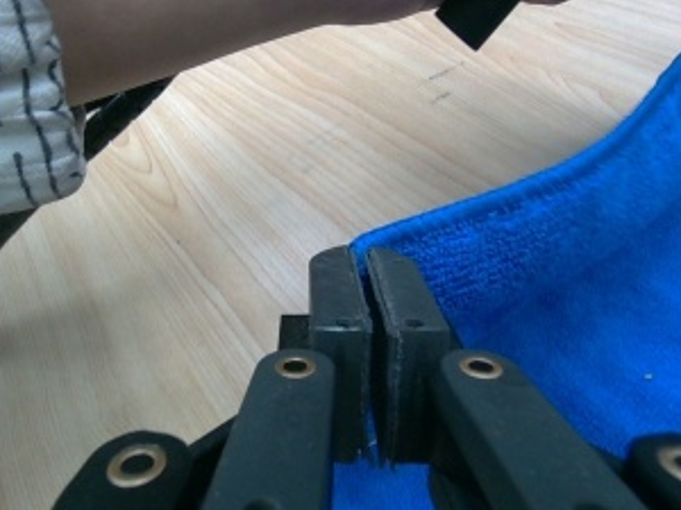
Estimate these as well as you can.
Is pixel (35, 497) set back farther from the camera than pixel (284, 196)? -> no
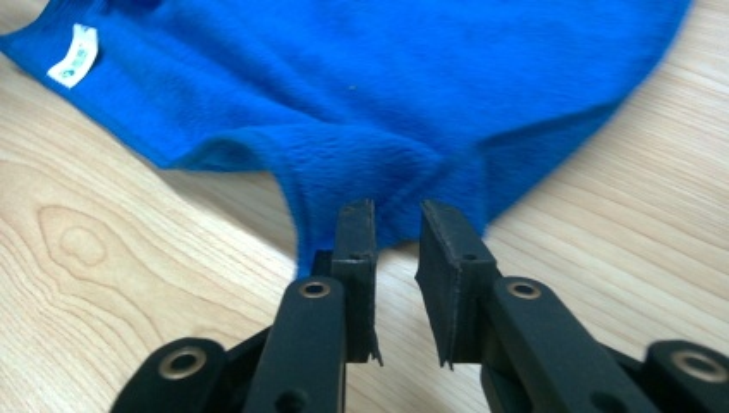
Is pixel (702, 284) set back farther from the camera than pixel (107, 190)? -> no
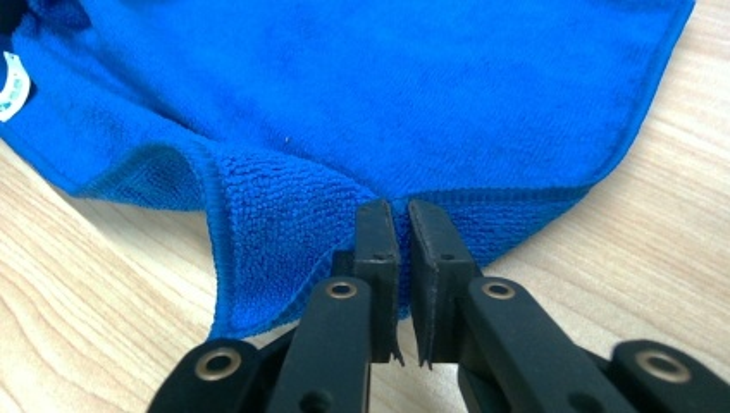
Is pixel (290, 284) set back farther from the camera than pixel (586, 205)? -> no
